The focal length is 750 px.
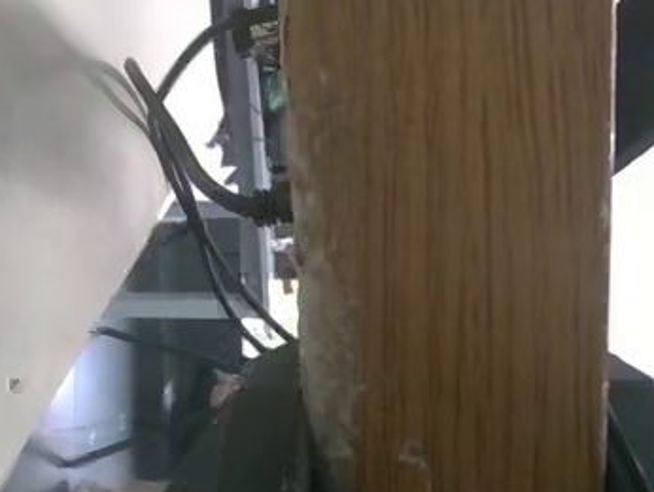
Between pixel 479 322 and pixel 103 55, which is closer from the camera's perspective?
pixel 479 322

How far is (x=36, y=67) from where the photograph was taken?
261 mm

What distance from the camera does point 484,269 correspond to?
61 millimetres

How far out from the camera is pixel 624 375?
0.07 m

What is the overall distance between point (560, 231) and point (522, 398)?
1.4cm

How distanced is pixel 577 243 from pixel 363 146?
0.063ft

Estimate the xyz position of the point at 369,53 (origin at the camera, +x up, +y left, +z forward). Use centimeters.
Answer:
(1.6, -0.4, 6.3)

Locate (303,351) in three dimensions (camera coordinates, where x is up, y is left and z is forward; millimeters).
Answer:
(-10, 2, 67)

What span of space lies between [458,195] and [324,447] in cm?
2.4

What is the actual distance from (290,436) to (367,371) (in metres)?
0.01

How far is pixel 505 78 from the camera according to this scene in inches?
2.44

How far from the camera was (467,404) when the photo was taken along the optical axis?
0.201 ft

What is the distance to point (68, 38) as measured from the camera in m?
0.29

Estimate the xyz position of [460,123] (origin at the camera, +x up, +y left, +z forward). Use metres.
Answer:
(0.010, -0.011, 0.062)

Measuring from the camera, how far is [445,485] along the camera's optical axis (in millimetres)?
62

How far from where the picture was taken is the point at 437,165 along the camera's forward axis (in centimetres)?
6.2

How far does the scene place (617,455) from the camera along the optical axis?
65mm

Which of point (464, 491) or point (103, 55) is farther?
point (103, 55)
